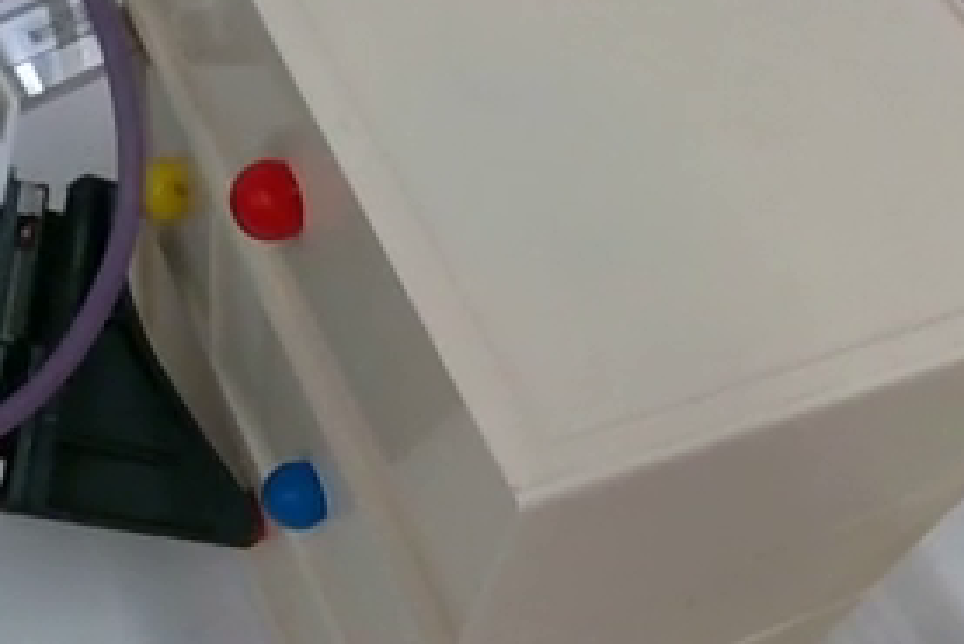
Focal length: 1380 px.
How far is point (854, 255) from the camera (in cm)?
29.0
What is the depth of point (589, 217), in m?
0.28
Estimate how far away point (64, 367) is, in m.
0.37
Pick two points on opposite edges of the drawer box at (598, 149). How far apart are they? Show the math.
Actual size ≈ 25.3 cm
Endpoints: (170, 325), (955, 3)
Size in pixels = √((955 - 170)² + (325 - 3)²) = 848 px
